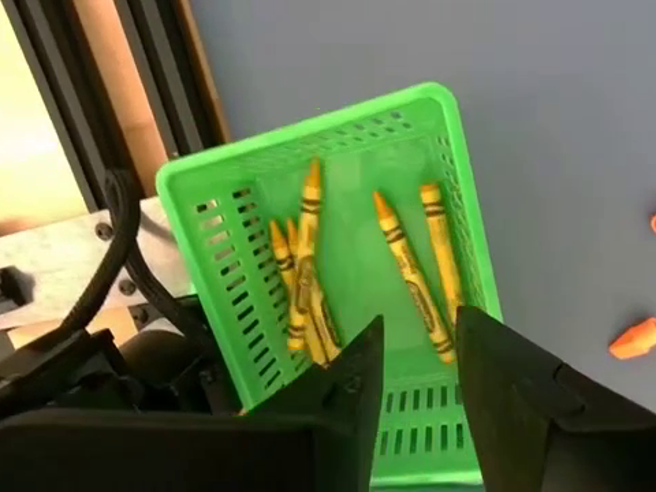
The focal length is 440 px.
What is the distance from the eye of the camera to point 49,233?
23.9 cm

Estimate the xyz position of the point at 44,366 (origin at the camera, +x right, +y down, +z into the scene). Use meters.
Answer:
(-0.085, 0.037, 0.141)

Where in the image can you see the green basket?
(338, 152)

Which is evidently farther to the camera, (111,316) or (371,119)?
(111,316)

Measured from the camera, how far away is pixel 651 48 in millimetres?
161

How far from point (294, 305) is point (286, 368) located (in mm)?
31

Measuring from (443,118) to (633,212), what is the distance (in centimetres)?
10.3

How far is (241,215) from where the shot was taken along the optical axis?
20.4 centimetres

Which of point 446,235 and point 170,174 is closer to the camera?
point 170,174

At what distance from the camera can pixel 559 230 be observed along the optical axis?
19.2cm

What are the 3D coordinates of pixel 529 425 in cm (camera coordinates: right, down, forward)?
(3.0, 2.7, 6.3)

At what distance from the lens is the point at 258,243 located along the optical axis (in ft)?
0.696

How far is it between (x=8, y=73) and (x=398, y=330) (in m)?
0.242

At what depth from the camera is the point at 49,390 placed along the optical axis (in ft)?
0.428

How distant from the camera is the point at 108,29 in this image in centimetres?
22.3

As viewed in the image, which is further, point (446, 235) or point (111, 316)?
point (111, 316)

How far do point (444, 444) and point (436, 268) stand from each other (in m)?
0.079

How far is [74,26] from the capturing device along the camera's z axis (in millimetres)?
225
